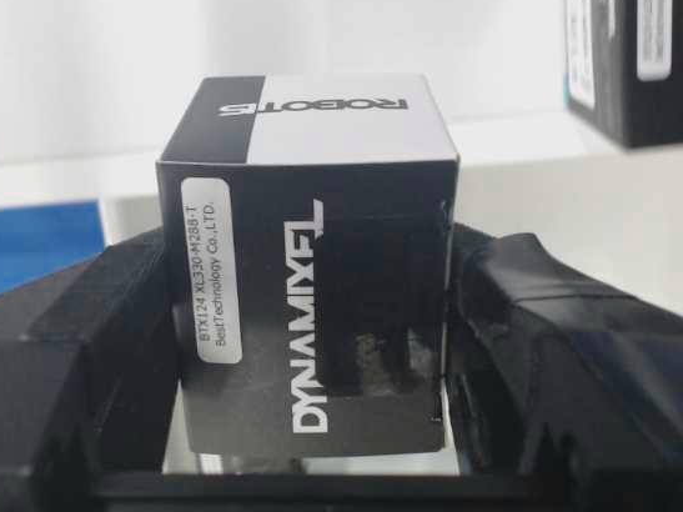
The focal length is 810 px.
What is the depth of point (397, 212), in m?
0.11
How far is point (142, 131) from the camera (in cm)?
27.5
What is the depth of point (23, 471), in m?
0.07
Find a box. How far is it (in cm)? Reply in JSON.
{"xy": [306, 187], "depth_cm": 11.3}
